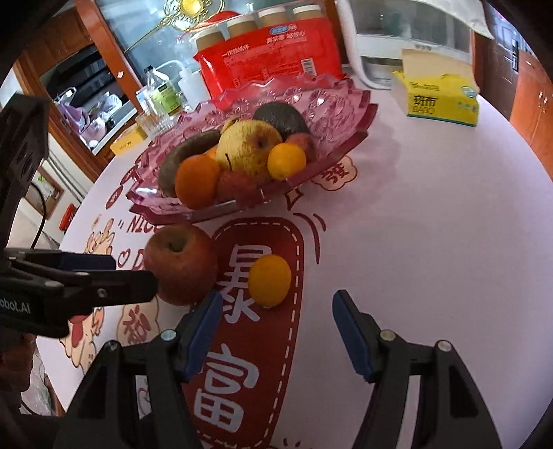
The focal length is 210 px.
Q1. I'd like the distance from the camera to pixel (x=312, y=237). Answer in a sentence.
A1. I'd estimate 17.4 cm.

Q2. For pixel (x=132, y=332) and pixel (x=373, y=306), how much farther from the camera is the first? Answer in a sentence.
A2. The gap is 4.0 cm.

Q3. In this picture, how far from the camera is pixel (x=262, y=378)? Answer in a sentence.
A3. It's 12.6 cm away.

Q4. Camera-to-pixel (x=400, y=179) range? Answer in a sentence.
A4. It's about 17.9 cm away.

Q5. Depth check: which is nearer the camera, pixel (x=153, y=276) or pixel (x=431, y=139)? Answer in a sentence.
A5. That would be pixel (x=153, y=276).

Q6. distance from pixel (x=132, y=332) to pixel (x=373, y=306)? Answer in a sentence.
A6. I'd say 23.4 cm.

